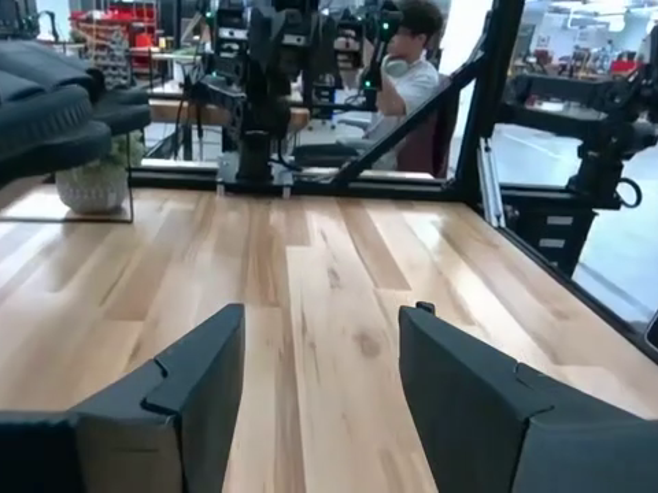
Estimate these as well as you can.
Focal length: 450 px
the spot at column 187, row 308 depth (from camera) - 42 cm
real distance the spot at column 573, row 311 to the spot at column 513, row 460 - 49 cm
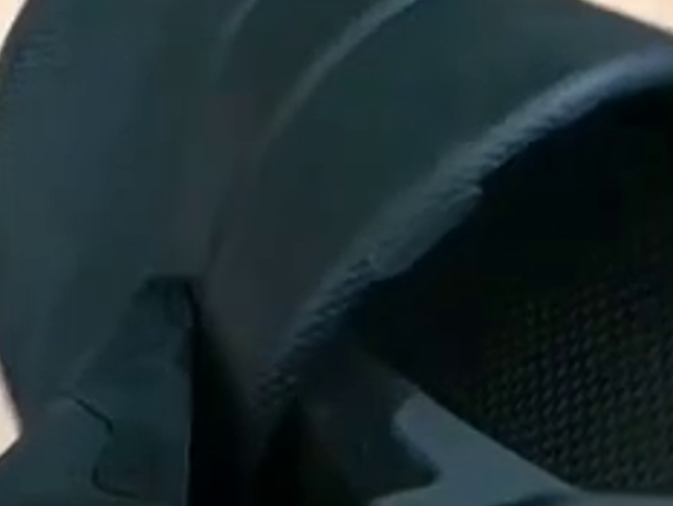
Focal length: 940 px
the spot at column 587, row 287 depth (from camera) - 14 cm
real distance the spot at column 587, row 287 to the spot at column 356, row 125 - 6 cm
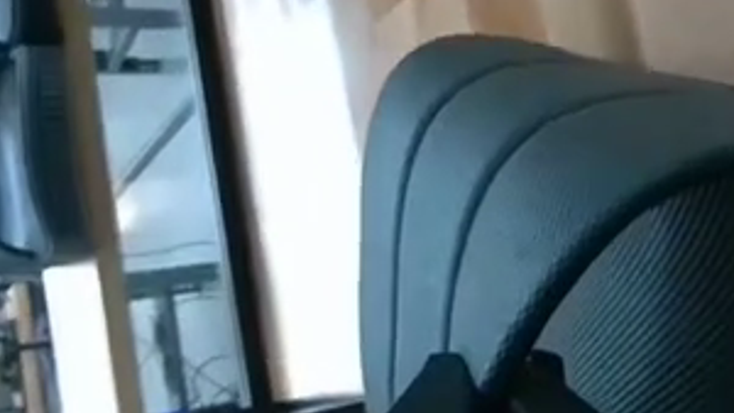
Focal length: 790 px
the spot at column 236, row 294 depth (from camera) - 63 cm
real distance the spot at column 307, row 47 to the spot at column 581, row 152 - 42 cm
